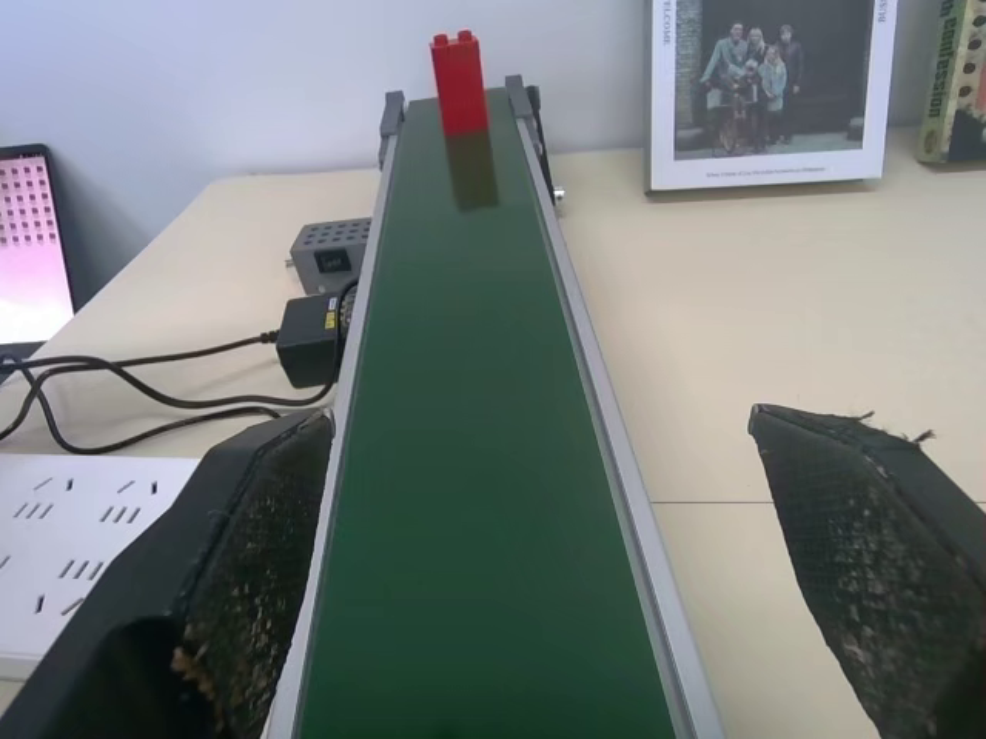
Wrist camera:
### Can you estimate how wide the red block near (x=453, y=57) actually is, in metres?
approximately 0.031 metres

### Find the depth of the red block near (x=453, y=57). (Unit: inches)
approximately 16.1 inches

